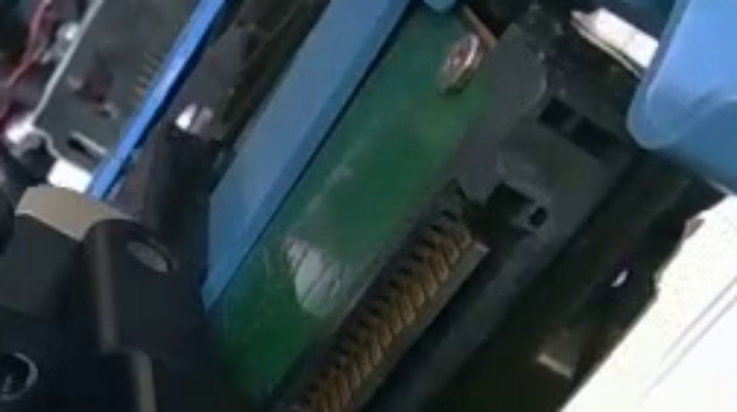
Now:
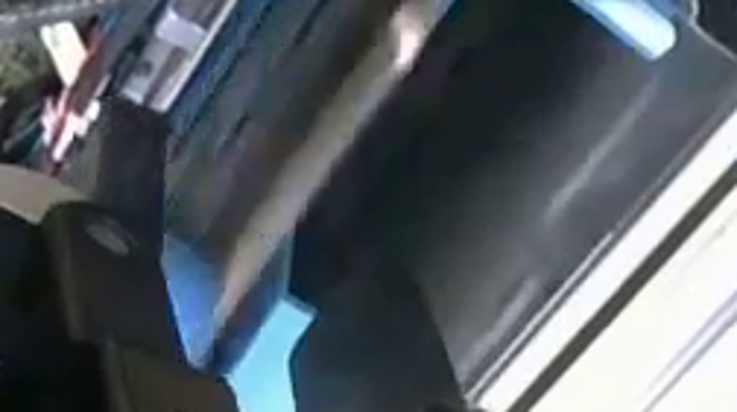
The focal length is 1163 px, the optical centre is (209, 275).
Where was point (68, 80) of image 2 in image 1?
out of view
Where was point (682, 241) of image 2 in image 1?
out of view
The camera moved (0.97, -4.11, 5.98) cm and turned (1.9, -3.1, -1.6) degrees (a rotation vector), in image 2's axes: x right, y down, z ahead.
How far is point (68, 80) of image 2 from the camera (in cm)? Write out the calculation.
Same point in image 1: out of view, so can't triangulate
Depth by eye ≈ 27.3 cm
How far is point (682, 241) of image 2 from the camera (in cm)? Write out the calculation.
Same point in image 1: out of view, so can't triangulate
Depth by eye ≈ 17.2 cm
